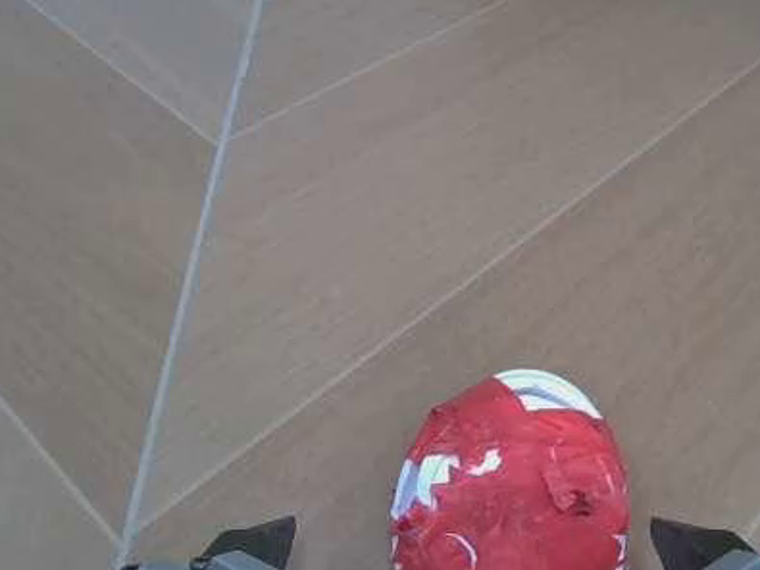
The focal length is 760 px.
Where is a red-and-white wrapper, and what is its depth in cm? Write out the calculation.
Pixel: (512, 497)
Endpoints: (399, 483), (626, 483)
Apparent size = 626 - 399 = 227 px
True size ≈ 6.6 cm
Depth = focal length * true size / apparent size = 760 * 6.6 / 227 = 22.1 cm
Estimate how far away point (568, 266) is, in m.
0.322
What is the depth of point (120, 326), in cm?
29.1
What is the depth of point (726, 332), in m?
0.304
